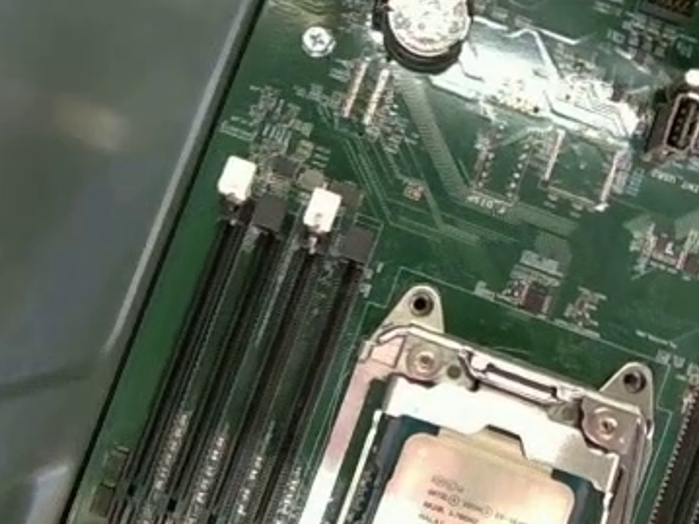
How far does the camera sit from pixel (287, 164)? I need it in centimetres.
About 19.1 cm.
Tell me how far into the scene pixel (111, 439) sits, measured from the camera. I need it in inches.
About 7.5 in.
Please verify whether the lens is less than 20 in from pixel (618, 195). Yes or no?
Yes.
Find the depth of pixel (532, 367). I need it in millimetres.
About 186 mm.
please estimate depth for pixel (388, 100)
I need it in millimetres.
About 192 mm.
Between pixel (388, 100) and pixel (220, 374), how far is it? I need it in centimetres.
About 7.9 cm.
